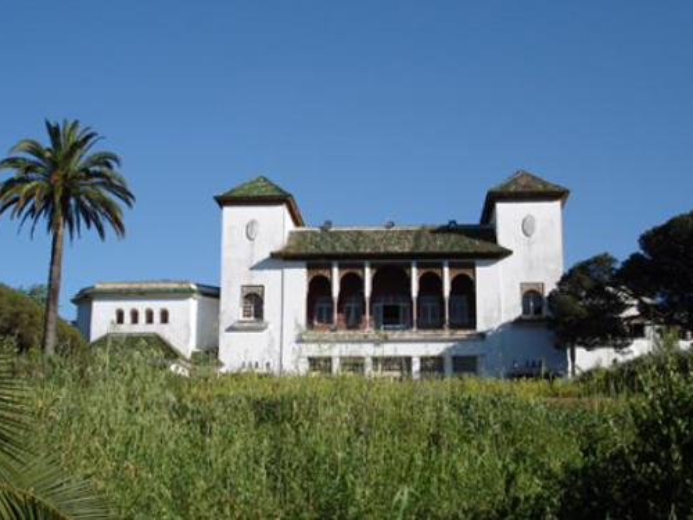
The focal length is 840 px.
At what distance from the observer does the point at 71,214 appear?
30.0 metres

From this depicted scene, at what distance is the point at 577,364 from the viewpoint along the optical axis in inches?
1481

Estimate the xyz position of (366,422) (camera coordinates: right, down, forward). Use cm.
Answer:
(20, 165, 860)

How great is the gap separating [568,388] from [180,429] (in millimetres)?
10274

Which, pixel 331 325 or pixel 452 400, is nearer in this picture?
pixel 452 400

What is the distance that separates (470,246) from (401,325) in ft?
17.4

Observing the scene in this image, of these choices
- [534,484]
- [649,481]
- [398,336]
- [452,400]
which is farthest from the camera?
[398,336]

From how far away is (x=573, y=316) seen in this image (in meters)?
35.5

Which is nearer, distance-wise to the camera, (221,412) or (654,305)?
(221,412)

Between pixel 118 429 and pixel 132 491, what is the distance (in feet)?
3.38

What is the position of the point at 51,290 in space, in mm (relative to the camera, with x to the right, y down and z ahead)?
(-10176, 1054, 28906)

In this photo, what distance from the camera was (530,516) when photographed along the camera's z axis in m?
5.91

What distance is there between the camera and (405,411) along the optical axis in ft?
31.6

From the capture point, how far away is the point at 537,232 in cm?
4059

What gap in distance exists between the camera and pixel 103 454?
6.64 meters

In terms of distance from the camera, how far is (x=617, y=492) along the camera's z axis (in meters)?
5.45

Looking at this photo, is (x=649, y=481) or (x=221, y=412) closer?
(x=649, y=481)

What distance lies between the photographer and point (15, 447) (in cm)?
404

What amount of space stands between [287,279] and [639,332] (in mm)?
16121

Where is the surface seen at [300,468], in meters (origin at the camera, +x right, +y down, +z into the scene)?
(-0.38, 1.72, 6.96)

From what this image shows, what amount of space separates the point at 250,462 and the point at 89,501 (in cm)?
258

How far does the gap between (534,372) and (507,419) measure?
79.6 feet

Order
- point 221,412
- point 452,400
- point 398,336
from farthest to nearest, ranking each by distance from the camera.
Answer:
point 398,336
point 452,400
point 221,412
